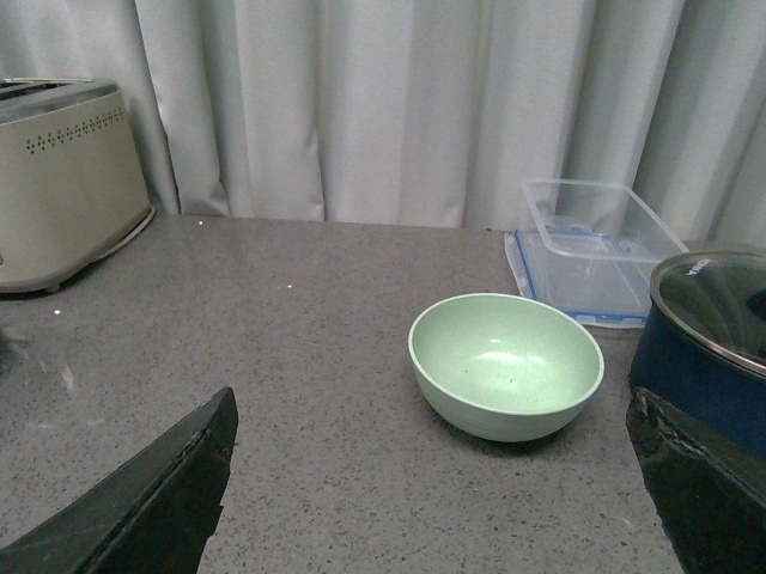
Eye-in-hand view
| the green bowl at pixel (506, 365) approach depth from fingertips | 24cm |
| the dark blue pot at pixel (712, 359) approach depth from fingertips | 16cm |
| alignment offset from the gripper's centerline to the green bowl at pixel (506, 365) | right: 9cm, down: 18cm |
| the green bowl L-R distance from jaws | right: 9cm |
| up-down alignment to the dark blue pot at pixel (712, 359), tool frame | down: 11cm |
